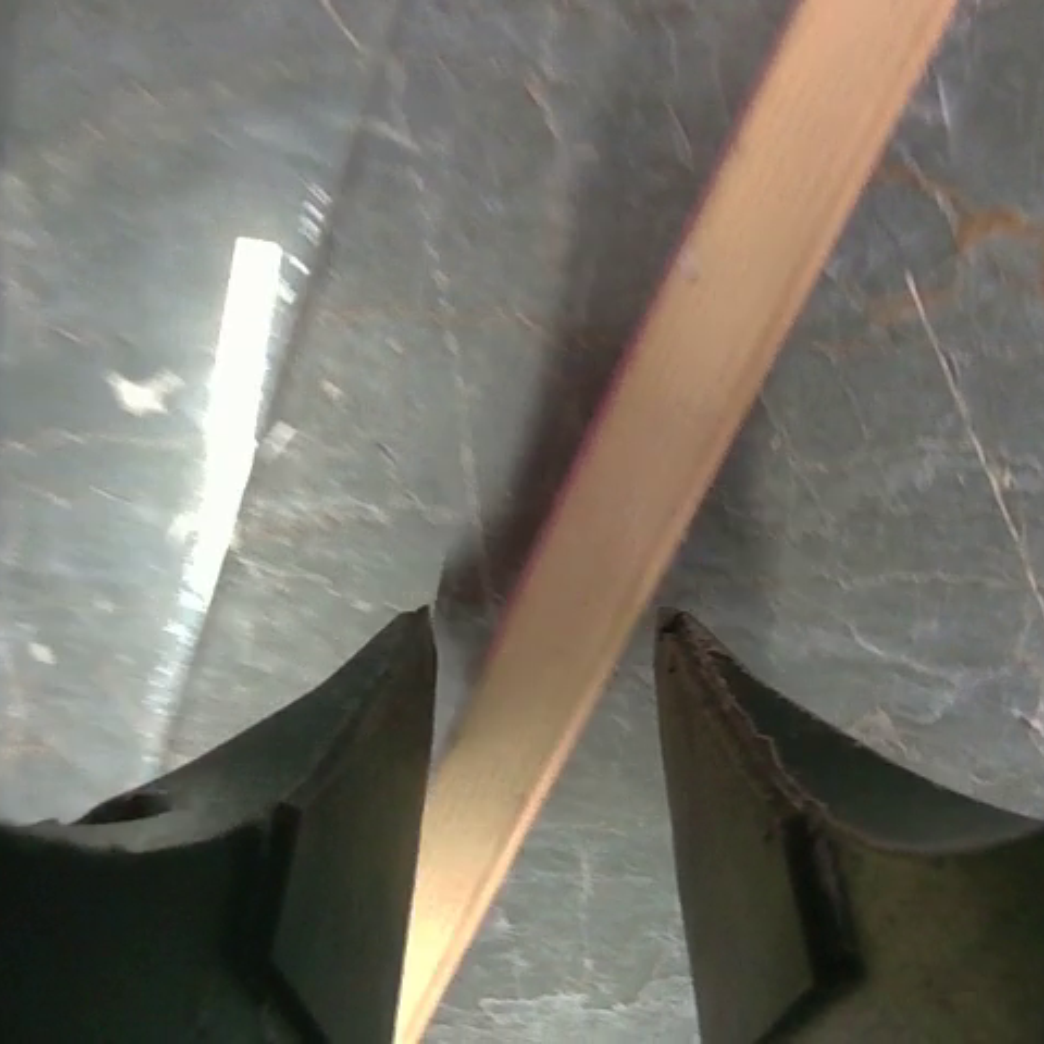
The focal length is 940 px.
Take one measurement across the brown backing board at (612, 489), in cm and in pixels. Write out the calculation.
Actual size: about 2.1 cm
Opposite edges: (573, 469), (686, 526)
Size in the image = sqrt((686 - 573)^2 + (526 - 469)^2) = 127 px
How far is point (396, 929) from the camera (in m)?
0.107
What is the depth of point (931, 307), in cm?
14.3
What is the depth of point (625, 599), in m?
0.154
